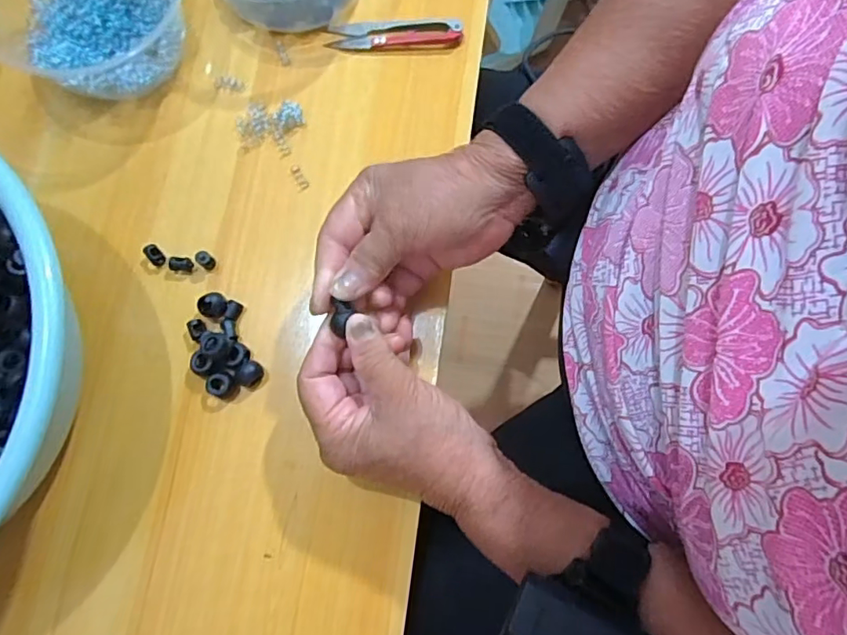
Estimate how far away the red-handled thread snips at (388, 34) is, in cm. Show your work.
Endpoints: (329, 39), (464, 33)
Physical span: about 10.1 cm
Apparent span = sqrt((464 - 329)^2 + (39 - 33)^2) = 135 px
Focal length: about 540 px
Distance from the camera = focal length * physical span / apparent span = 540 * 10.1 / 135 = 40.4 cm
